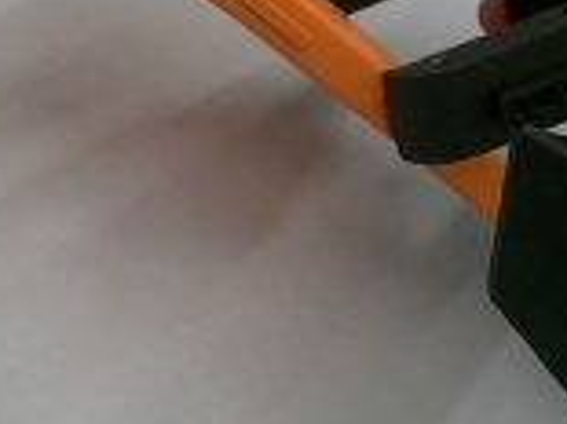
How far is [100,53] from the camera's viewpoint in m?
0.241

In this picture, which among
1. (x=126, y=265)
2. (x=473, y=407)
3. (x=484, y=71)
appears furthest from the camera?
(x=473, y=407)

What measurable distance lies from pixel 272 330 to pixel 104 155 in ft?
0.228

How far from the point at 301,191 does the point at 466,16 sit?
0.152 meters

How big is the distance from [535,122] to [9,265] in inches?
4.95

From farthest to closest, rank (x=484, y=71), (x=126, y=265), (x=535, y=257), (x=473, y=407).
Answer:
(x=473, y=407) → (x=126, y=265) → (x=484, y=71) → (x=535, y=257)

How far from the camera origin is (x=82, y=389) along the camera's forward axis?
0.190 m

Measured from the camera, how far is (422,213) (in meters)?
0.291

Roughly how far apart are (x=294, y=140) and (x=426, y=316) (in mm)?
71

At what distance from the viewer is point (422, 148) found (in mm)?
173

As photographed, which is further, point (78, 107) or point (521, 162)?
point (78, 107)

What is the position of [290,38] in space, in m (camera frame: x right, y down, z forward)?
(0.001, -0.036, 0.163)

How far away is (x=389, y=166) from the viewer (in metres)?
0.292

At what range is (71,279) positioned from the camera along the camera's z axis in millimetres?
201

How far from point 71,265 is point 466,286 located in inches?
5.64

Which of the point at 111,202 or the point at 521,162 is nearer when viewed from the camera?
the point at 521,162

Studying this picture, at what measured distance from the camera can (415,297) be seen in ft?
0.886

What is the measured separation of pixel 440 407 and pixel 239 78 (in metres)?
0.122

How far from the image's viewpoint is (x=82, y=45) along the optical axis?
23.8 centimetres

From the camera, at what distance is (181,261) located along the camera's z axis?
22.4 centimetres

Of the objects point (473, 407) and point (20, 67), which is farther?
point (473, 407)

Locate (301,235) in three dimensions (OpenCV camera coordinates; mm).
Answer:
(5, 7, 254)

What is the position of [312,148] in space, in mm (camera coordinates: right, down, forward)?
(9, -22, 275)
